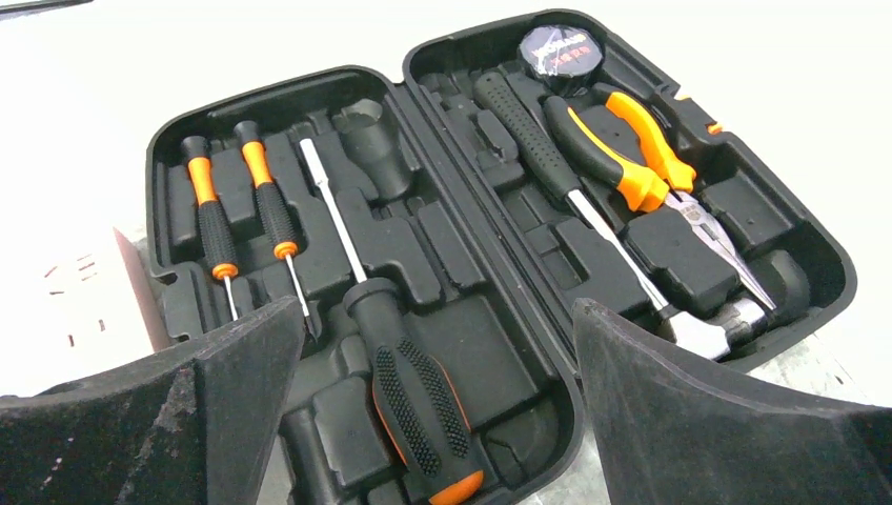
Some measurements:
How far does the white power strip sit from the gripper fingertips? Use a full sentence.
The gap from the gripper tips to the white power strip is around 6.3 in.
